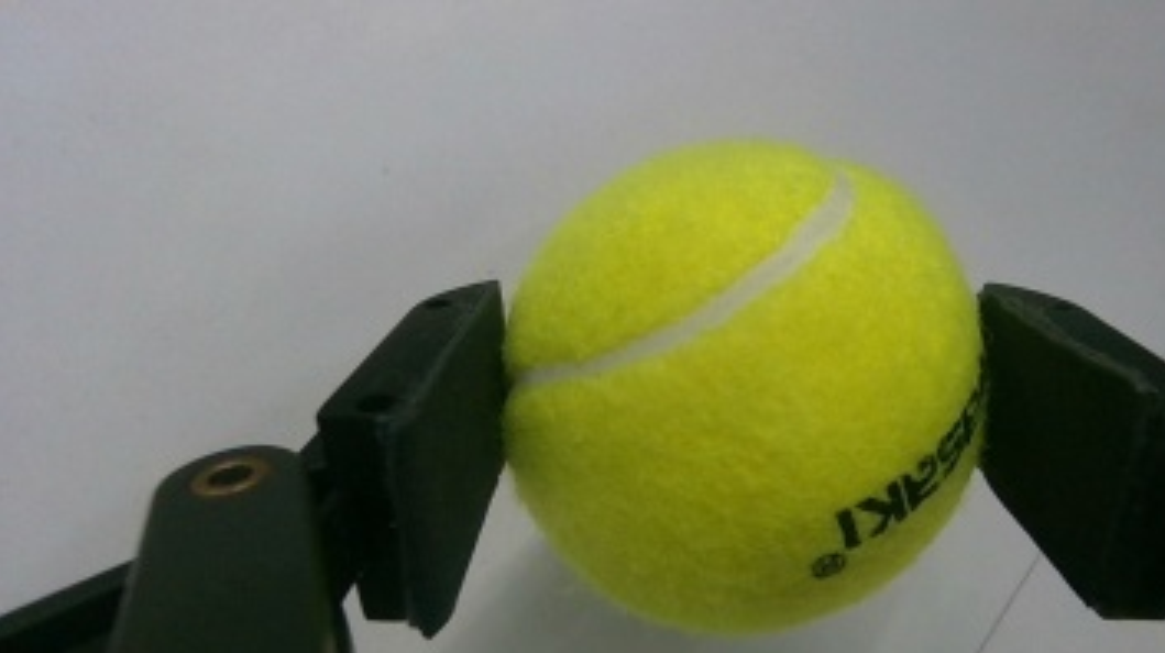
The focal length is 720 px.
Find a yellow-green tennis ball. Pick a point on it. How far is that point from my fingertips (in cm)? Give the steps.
Where the fingertips would meet: at (724, 364), depth ≈ 10.8 cm
Yellow-green tennis ball: at (744, 417), depth ≈ 6.7 cm
Forward = object depth - fingertip depth = 6.7 - 10.8 = -4.1 cm
Right of the fingertips ≈ 0.0 cm
Down from the fingertips ≈ 0.7 cm
Distance = √(forward² + right² + down²) = √((-4.1)² + 0.0² + 0.7²) = 4.2 cm
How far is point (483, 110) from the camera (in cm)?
20.5
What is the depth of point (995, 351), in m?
0.095
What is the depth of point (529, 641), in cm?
13.8
